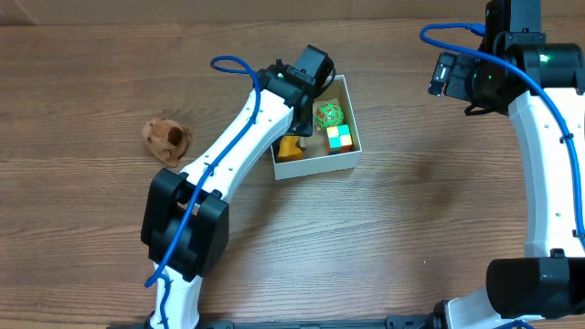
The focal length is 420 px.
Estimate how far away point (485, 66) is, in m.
0.565
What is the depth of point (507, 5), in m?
0.519
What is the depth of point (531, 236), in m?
0.447
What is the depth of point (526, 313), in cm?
46.3
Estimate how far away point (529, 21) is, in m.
0.509
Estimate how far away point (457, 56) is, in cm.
63.7
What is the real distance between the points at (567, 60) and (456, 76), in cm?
19.2
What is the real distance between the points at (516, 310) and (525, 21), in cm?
34.1
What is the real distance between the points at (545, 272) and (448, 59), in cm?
37.3
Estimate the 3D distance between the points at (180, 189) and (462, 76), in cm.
44.9
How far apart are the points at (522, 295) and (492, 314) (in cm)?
12.0
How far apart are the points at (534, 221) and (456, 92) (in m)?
0.260
